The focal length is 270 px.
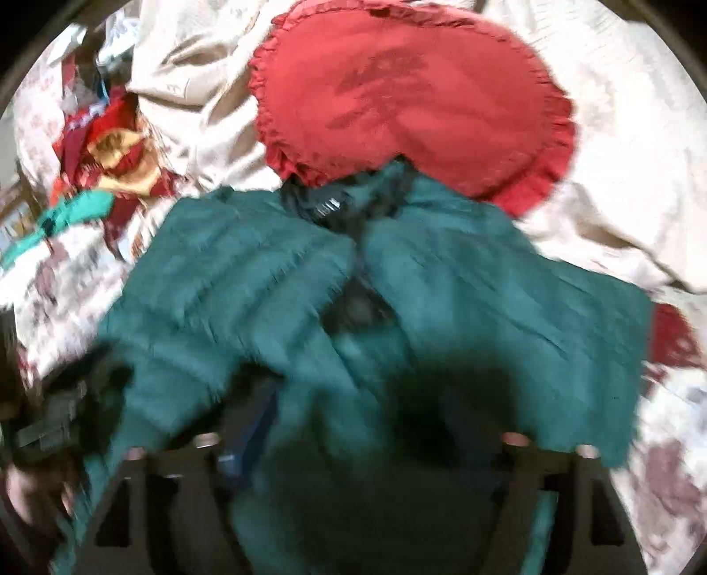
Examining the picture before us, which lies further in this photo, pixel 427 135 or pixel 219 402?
pixel 427 135

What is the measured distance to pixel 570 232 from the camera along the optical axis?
0.291 metres

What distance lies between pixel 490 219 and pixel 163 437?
0.358 metres

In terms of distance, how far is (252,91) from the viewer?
0.316 meters

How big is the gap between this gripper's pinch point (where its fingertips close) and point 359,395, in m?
0.028

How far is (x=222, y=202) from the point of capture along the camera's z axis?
327 millimetres

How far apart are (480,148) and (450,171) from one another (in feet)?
0.160

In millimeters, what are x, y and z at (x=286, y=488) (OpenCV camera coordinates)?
(-37, 94, 122)

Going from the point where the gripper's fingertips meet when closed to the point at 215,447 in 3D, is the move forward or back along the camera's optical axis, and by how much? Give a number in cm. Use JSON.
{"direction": "back", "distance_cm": 6.4}

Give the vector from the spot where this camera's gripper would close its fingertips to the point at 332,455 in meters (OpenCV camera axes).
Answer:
(-0.014, 0.042, 0.007)

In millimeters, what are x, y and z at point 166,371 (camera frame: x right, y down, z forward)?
(-146, 44, 170)

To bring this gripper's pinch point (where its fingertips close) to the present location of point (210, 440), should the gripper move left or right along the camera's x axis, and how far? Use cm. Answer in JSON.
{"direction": "left", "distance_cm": 4.5}

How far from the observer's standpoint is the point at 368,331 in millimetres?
167

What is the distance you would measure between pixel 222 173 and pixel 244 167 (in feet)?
0.165

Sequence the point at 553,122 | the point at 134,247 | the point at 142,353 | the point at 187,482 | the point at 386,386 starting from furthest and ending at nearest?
the point at 134,247 > the point at 553,122 > the point at 142,353 > the point at 386,386 > the point at 187,482

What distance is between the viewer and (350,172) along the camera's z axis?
30.4 centimetres

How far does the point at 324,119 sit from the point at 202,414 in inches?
12.74

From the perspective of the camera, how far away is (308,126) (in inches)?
10.78

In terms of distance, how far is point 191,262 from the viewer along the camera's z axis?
9.03 inches

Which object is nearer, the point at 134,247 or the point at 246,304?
the point at 246,304

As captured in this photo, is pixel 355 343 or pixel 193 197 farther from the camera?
pixel 193 197

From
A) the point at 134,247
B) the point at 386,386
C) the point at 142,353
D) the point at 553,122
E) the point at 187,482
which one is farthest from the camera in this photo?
the point at 134,247

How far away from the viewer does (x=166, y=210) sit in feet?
1.087

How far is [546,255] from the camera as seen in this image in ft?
0.961

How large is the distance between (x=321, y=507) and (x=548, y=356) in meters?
0.153

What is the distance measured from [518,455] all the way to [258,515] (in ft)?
0.421

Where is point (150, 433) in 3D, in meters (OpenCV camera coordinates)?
(-0.139, 0.081, 0.132)
